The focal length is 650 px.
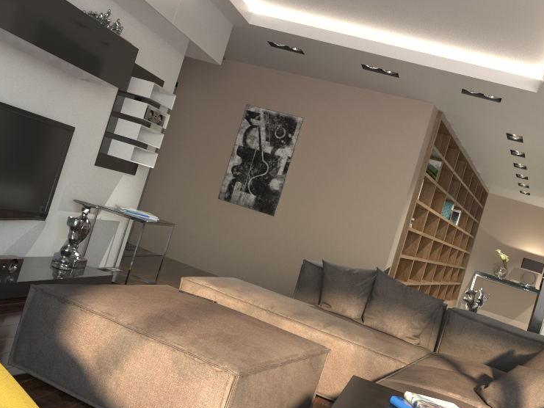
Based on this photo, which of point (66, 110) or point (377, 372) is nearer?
point (377, 372)

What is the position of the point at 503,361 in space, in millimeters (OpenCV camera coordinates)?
(1436, 975, 3965)

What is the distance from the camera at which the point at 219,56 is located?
19.7ft

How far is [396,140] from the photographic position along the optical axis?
688 cm

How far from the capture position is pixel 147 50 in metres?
5.51

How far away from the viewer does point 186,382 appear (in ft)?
7.99

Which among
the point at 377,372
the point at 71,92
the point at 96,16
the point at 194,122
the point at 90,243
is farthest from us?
the point at 194,122

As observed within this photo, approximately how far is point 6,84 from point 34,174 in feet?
2.04

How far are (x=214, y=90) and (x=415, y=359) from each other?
4.97 m

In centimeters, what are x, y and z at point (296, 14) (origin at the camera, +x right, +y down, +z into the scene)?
(23, -171, 577)

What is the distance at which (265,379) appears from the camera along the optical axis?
2.60m

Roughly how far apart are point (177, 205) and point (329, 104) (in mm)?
2220

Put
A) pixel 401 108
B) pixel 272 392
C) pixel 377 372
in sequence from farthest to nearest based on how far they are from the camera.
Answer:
pixel 401 108
pixel 377 372
pixel 272 392

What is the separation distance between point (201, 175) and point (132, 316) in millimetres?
5186

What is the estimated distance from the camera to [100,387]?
258 cm

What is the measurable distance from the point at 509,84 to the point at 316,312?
267 centimetres

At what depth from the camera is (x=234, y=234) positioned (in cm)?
752

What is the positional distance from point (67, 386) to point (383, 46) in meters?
3.98

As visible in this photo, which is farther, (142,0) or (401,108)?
(401,108)

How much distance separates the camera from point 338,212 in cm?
705

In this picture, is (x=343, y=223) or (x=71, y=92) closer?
(x=71, y=92)

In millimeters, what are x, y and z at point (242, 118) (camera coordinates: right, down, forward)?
(-345, -1015, 7655)

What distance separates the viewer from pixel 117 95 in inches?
207
